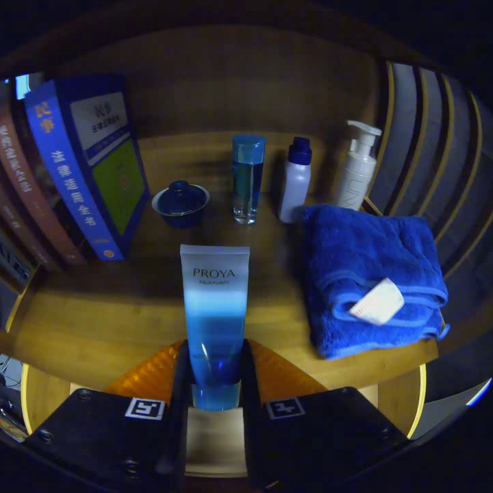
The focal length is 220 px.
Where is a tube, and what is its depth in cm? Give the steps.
Pixel: (215, 308)
Endpoints: (186, 327), (244, 327)
Apparent span = 244 - 186 = 58 px
Actual span: about 3.2 cm
Depth = focal length * actual span / apparent span = 220 * 3.2 / 58 = 12.1 cm
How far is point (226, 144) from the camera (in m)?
0.287
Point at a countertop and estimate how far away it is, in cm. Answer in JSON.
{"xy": [96, 322], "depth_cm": 17.6}
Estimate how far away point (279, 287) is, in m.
0.194
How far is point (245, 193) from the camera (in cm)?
23.0
